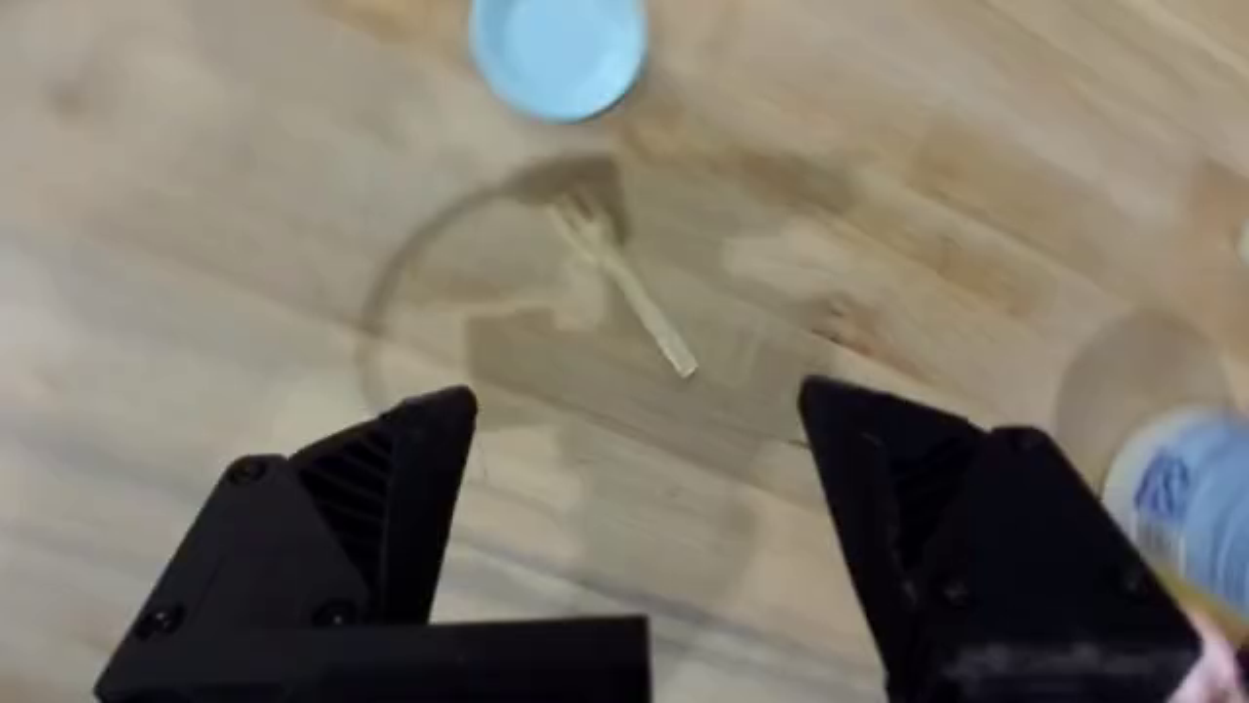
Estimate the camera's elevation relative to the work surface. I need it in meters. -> The camera is at 0.361 m.
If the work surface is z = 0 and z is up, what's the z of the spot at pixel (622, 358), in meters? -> It's 0.000 m up.
